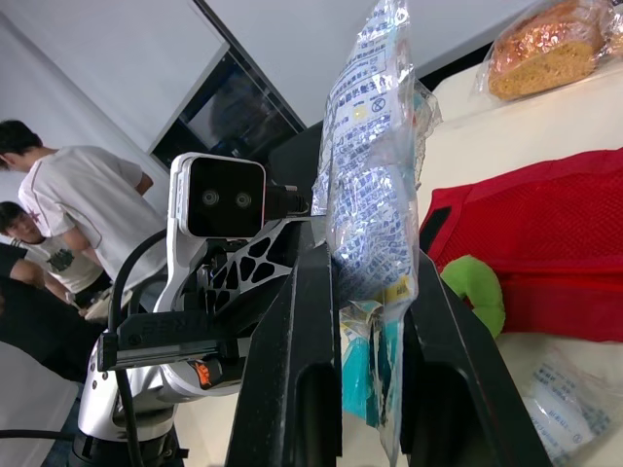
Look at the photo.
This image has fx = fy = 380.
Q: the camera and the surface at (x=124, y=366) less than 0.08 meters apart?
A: No.
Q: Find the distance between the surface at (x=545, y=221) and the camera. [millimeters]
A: 313 millimeters, roughly.
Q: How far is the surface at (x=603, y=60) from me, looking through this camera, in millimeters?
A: It's about 440 millimeters away.
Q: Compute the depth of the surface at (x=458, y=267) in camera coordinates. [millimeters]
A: About 277 millimeters.
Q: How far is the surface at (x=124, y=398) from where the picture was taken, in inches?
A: 8.8 inches or so.
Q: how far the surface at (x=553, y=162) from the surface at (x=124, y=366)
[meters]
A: Estimated: 0.396 meters.
